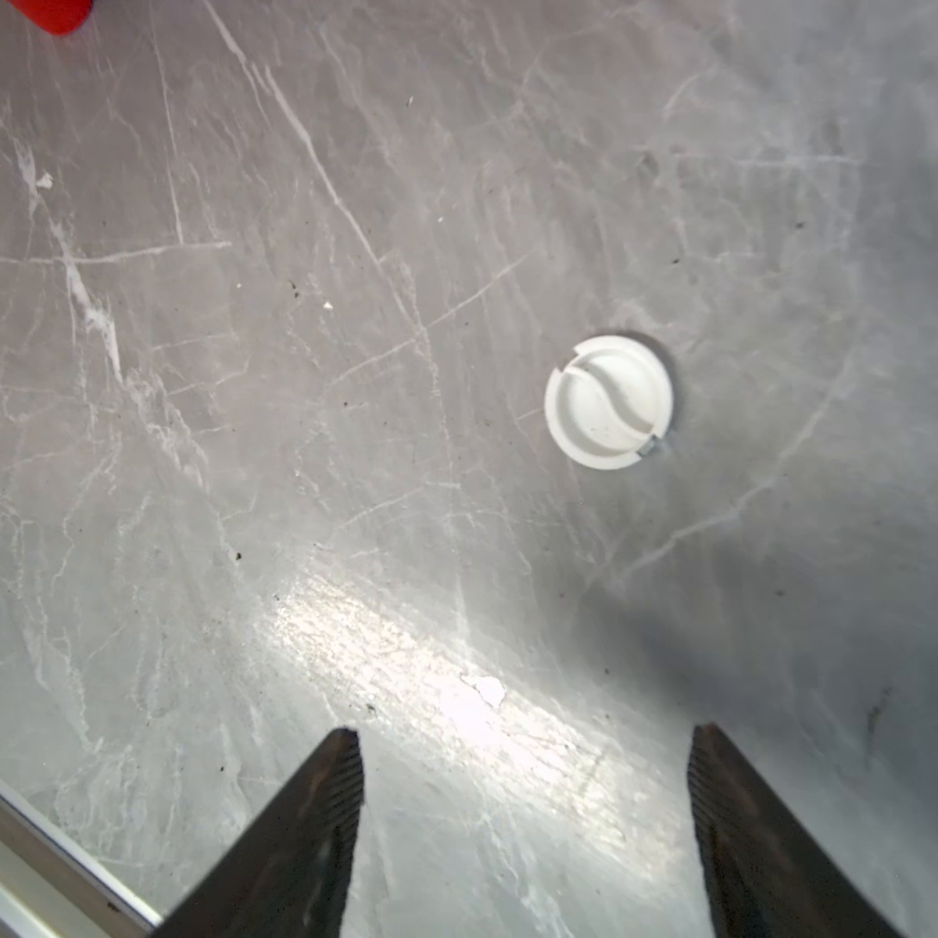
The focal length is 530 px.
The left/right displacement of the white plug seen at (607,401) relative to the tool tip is 2 cm to the right.
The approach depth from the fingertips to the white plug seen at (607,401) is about 8 cm.
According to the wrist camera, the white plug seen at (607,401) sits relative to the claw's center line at 3 cm up.
